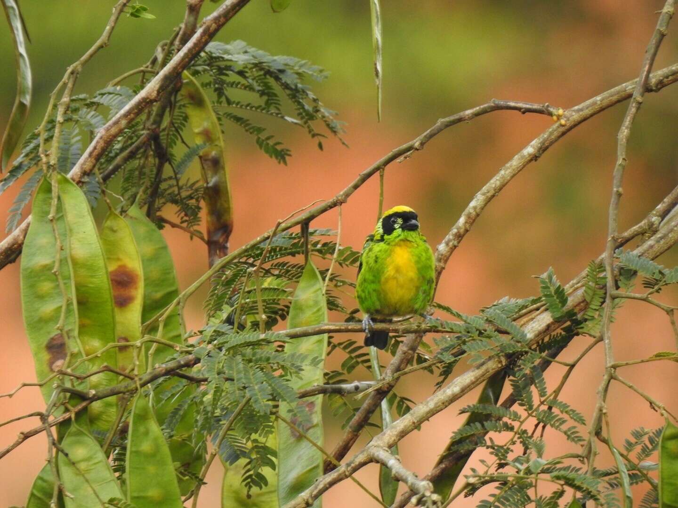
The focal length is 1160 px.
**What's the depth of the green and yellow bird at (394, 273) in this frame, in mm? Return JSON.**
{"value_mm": 850}

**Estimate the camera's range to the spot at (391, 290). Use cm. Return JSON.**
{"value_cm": 85.0}

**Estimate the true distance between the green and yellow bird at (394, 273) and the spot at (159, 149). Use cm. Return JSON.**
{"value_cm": 19.6}

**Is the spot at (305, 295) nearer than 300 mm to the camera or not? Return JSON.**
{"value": false}

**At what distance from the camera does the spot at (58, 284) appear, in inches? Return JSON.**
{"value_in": 27.2}

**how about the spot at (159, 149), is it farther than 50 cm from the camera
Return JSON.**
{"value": true}

